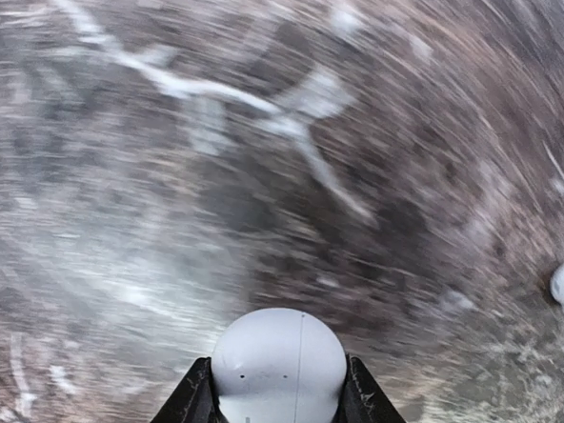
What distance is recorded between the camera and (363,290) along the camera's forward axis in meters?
0.118

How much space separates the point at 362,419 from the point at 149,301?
3.65 inches

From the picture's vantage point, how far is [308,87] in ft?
0.362

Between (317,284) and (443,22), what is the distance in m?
0.115

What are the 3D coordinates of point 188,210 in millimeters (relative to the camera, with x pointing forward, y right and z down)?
(117, -34, -1)

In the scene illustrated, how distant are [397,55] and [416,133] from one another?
3.0cm

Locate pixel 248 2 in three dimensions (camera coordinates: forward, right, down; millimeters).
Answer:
(107, -13, -80)

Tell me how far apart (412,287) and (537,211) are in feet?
0.220

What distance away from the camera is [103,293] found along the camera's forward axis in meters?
0.122

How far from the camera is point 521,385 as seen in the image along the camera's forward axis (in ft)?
0.396

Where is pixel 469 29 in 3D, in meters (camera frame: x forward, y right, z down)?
(0.104, 0.077, -0.074)

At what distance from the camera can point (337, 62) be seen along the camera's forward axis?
0.109 metres

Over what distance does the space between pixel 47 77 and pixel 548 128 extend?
225mm

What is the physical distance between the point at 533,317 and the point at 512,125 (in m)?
0.088

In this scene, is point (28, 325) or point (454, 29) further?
point (28, 325)

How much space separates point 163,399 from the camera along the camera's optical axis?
0.127 meters

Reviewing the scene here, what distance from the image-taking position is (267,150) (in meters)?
0.113

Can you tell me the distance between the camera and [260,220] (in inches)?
4.58

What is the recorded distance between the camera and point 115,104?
113mm
